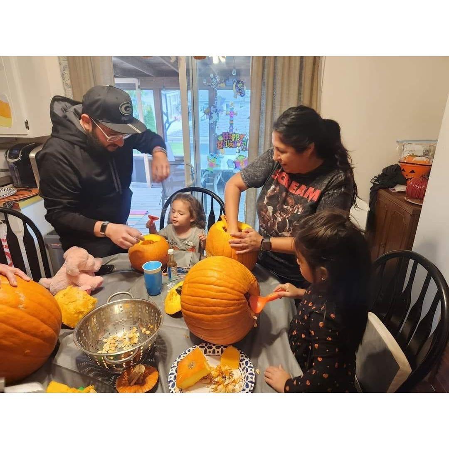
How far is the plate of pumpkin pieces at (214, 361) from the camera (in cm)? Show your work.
Endpoints: (168, 372), (256, 372)
True size ≈ 19.5 cm
Size in pixels = 256 - 168 = 88 px
Focal length ≈ 240 px
Depth = focal length · true size / size in pixels = 240 · 19.5 / 88 = 53.2 cm
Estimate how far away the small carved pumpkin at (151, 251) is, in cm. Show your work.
Endpoints: (128, 254), (168, 254)
True size ≈ 14.8 cm
Size in pixels = 168 - 128 = 40 px
Depth = focal length · true size / size in pixels = 240 · 14.8 / 40 = 88.8 cm
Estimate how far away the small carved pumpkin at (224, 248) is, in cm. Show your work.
Endpoints: (206, 238), (257, 255)
True size ≈ 18.8 cm
Size in pixels = √((257 - 206)² + (255 - 238)²) = 54 px
Depth = focal length · true size / size in pixels = 240 · 18.8 / 54 = 83.6 cm
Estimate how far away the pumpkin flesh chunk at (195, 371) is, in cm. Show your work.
Endpoints: (176, 383), (206, 359)
True size ≈ 8.5 cm
Size in pixels = √((206 - 176)² + (383 - 359)²) = 38 px
Depth = focal length · true size / size in pixels = 240 · 8.5 / 38 = 53.7 cm
